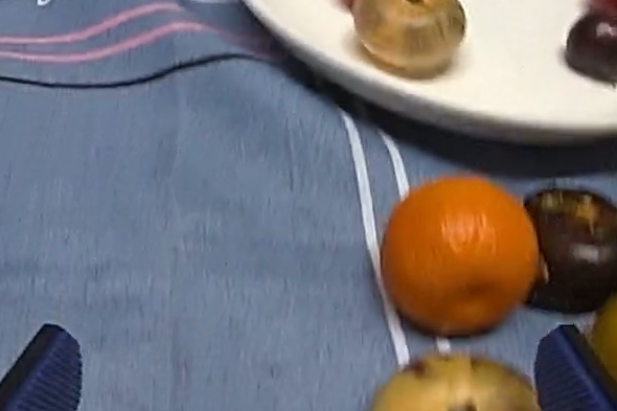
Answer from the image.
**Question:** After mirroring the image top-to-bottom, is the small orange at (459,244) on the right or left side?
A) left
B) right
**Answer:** B)

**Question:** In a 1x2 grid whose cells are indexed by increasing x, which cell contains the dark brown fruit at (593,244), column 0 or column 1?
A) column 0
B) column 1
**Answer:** B)

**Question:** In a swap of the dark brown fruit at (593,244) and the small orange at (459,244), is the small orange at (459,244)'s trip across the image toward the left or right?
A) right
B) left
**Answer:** A)

